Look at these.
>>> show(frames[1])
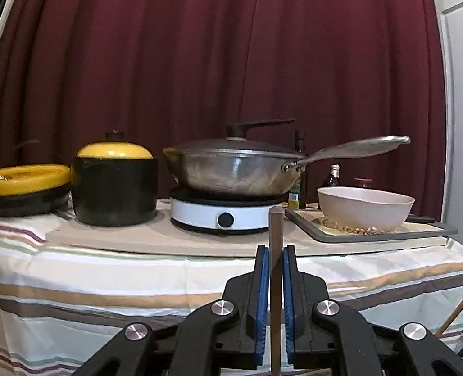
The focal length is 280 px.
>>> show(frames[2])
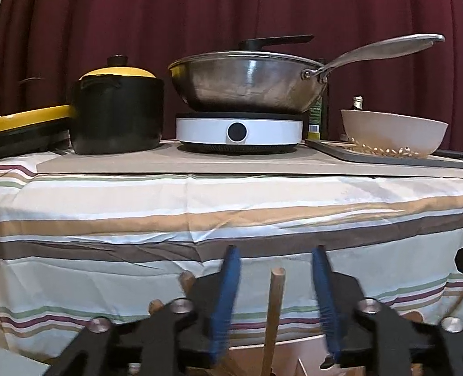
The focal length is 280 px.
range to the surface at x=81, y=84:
44.9 centimetres.
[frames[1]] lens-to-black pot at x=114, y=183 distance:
54.0 centimetres.
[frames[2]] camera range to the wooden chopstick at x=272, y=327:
13.3 centimetres.
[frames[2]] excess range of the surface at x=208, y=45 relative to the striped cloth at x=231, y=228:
44.2 centimetres.
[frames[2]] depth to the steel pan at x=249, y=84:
41.3 centimetres.
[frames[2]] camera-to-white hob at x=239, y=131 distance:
43.0 centimetres.
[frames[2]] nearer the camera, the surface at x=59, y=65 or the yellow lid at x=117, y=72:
The yellow lid at x=117, y=72.
